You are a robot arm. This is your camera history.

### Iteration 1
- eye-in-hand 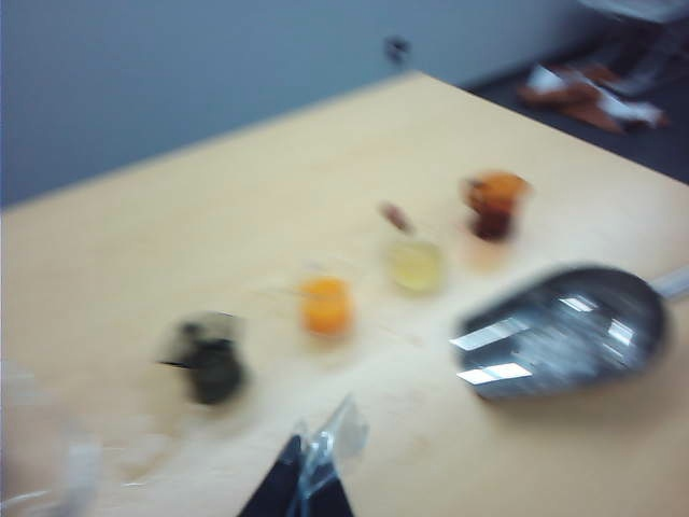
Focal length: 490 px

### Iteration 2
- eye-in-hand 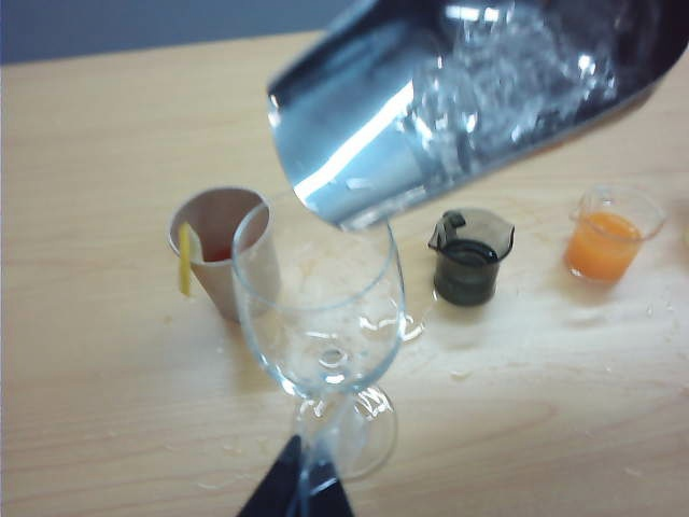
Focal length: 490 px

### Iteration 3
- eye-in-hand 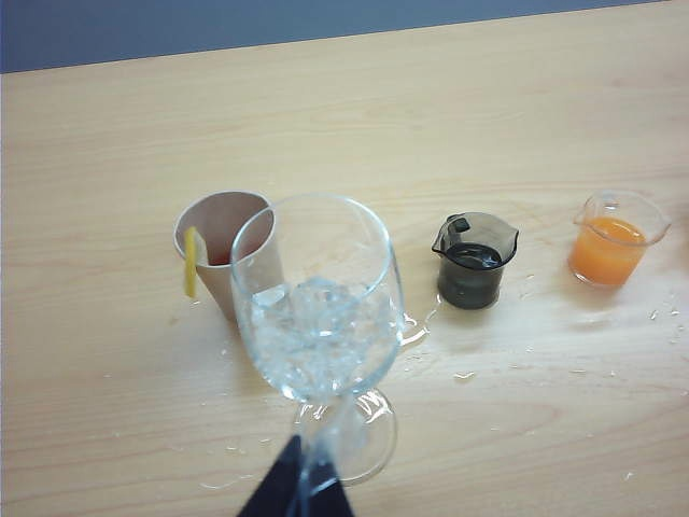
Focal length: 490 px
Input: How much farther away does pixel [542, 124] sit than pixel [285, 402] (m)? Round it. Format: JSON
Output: {"value_m": 0.2}
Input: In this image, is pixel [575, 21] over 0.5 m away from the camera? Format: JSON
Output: {"value": true}
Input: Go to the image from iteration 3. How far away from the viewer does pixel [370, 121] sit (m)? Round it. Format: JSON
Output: {"value_m": 0.6}
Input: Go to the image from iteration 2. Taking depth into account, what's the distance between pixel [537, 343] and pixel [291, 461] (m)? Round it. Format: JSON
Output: {"value_m": 0.3}
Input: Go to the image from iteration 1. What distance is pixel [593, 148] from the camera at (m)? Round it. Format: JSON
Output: {"value_m": 0.7}
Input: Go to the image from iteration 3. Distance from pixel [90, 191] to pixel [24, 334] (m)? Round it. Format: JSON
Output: {"value_m": 0.2}
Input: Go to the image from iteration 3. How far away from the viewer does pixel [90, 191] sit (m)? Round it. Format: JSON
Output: {"value_m": 0.5}
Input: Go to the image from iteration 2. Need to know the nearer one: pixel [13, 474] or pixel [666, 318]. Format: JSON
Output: {"value": "pixel [13, 474]"}
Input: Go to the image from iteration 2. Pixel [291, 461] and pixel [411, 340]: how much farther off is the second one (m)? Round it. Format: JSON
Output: {"value_m": 0.3}
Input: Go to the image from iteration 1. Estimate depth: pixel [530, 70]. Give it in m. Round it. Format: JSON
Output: {"value_m": 2.7}
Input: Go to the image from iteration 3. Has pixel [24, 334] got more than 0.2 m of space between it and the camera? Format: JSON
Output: {"value": true}
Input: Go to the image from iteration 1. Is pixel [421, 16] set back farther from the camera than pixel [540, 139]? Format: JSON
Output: {"value": true}
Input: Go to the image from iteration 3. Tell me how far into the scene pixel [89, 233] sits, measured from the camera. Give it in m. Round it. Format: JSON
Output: {"value_m": 0.5}
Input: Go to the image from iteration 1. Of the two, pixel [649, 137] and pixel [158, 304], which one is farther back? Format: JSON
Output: {"value": "pixel [649, 137]"}
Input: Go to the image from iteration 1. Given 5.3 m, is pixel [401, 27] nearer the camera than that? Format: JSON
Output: {"value": true}
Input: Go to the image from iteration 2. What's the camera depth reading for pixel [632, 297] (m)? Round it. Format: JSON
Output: {"value_m": 0.4}
